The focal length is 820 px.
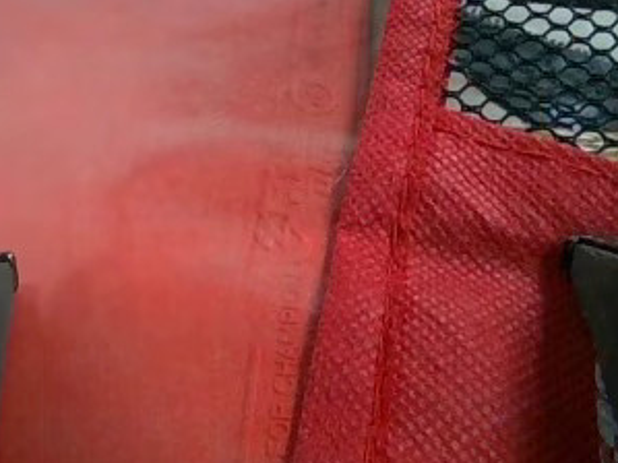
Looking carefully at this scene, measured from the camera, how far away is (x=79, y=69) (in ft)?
0.436

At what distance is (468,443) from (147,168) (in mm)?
58

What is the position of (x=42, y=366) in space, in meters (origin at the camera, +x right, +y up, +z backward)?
(-0.033, -0.017, -0.100)

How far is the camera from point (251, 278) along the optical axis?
4.29 inches

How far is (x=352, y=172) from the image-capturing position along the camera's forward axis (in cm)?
11.4

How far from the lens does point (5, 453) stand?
9.3 centimetres

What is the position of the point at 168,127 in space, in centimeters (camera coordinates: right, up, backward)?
(-2.2, 1.6, -12.4)

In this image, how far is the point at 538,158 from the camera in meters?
0.114

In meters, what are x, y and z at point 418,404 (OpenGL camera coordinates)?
(0.013, -0.020, -0.098)

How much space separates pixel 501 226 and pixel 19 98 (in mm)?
78

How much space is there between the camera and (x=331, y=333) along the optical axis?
0.335 ft

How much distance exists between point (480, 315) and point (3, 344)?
0.193ft

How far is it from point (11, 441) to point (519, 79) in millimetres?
86

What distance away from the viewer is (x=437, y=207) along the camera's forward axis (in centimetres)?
11.1

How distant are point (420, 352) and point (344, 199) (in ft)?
0.079

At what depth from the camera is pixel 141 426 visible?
0.097 metres

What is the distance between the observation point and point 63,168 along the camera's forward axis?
0.120 meters

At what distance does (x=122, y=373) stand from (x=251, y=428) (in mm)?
17
